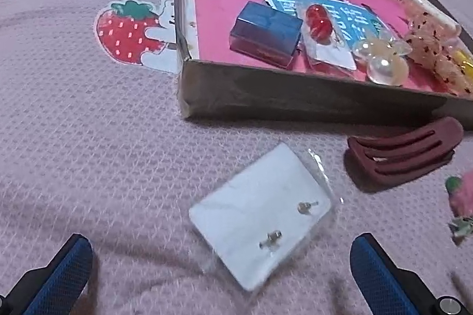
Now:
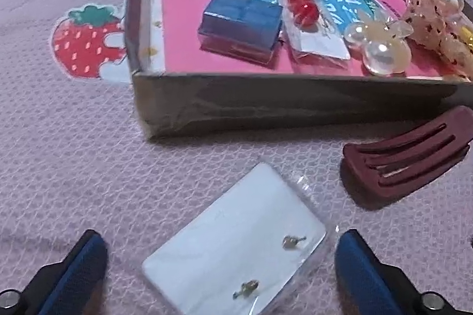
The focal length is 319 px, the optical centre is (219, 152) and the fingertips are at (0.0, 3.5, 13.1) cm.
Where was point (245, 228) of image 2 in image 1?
[269, 191]
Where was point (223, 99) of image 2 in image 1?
[254, 89]
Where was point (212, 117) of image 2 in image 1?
[243, 104]
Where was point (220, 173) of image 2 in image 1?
[246, 150]
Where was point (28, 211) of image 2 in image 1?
[74, 167]
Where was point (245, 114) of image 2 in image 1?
[270, 104]
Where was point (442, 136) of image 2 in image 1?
[430, 140]
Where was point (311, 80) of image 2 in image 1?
[325, 82]
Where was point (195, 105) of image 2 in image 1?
[231, 91]
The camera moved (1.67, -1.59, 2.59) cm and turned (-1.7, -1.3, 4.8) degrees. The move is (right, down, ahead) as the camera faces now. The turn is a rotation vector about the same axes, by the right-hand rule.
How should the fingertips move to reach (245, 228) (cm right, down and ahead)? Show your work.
In image 1: (269, 191)
Lens distortion: small
With the camera's turn undone = (269, 191) rotated by (1.7, 1.3, -4.8) degrees = (279, 177)
Disparity in y = 177 - 228 = -51 px
Pixels from centre = 177 - 152 = 25 px
Depth = (focal length * move down - pixels from centre * move ahead) / disparity = (319 * (-1.59) - 25 * 2.59) / (-51) = (-507.21 - 64.75) / (-51) = -571.96 / (-51) = 11.2 cm
Right of the camera = (x - centre x) * depth / focal length = (245 - 219) * 11.2 / 319 = 0.9 cm
Down from the camera = (y - centre y) * depth / focal length = (228 - 152) * 11.2 / 319 = 2.7 cm
From the fingertips = (right, down, depth) - fingertips = (0.9, 2.7, 11.2) - (0.0, 3.5, 13.1) = (0.9, -0.8, -1.9) cm
Is that point where the fingertips would close? maybe
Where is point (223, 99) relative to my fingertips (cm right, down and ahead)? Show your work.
In image 1: (254, 89)
Lens distortion: small
With the camera's turn undone = (254, 89) rotated by (1.7, 1.3, -4.8) degrees = (256, 76)
Disparity in x = 256 - 223 = 33 px
Pixels from centre = 256 - 219 = 37 px
Depth = (focal length * move right - pixels from centre * move ahead) / disparity = (319 * 1.67 - 37 * 2.59) / 33 = (532.73 - 95.83) / 33 = 436.9 / 33 = 13.2 cm
Right of the camera = (x - centre x) * depth / focal length = (223 - 219) * 13.2 / 319 = 0.2 cm
Down from the camera = (y - centre y) * depth / focal length = (99 - 152) * 13.2 / 319 = -2.2 cm
From the fingertips = (right, down, depth) - fingertips = (0.2, -2.2, 13.2) - (0.0, 3.5, 13.1) = (0.2, -5.7, 0.1) cm
Is that point where the fingertips would close? no
